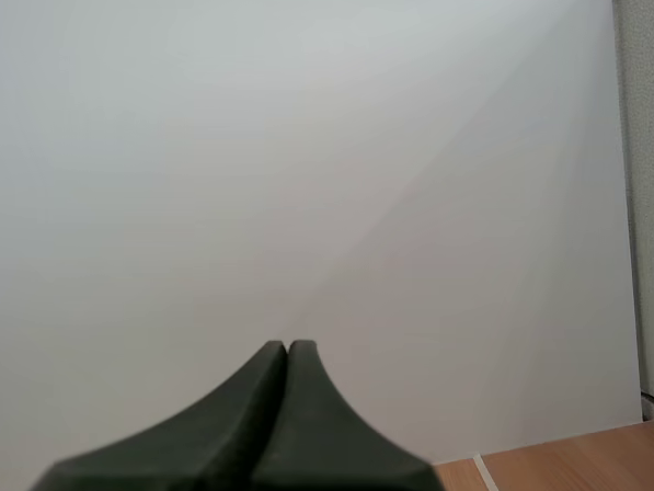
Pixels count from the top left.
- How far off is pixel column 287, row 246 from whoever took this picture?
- ~559 mm
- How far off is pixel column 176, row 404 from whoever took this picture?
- ~602 mm
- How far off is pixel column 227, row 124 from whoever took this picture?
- ~527 mm
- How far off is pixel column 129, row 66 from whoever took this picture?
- ~511 mm
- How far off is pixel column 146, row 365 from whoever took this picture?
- ~590 mm
